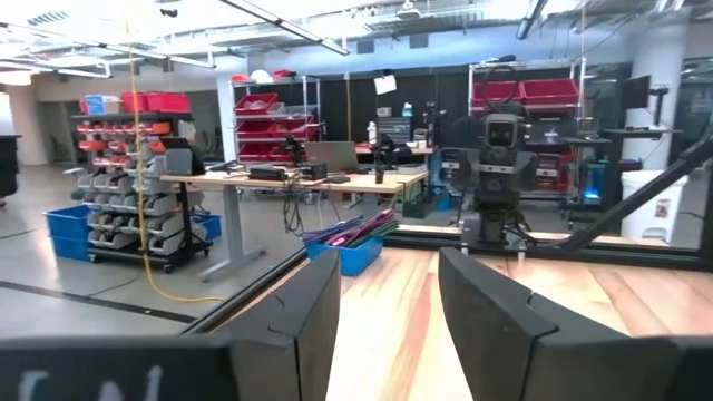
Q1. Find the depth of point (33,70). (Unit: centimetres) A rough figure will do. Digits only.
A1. 494

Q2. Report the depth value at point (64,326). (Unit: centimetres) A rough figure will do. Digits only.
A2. 211

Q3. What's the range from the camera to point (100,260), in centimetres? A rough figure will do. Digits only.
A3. 313

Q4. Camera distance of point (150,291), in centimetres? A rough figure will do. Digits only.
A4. 254

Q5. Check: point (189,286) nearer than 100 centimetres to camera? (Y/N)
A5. N

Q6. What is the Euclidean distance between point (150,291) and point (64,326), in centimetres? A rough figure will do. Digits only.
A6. 52

